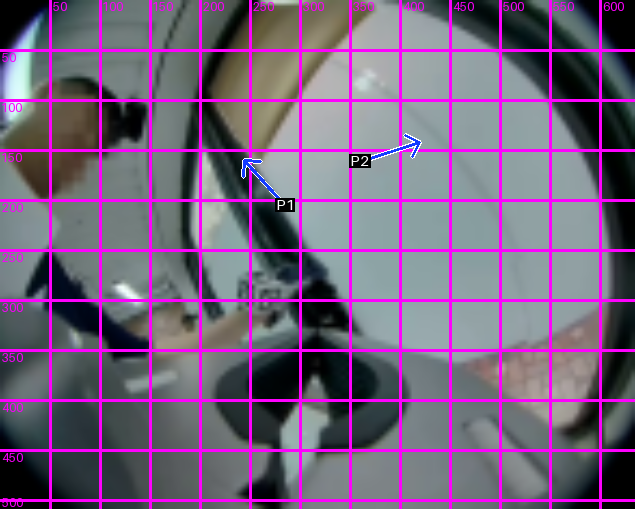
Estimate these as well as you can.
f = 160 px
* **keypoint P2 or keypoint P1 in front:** Keypoint P2.
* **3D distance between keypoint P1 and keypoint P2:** 57.0 cm.
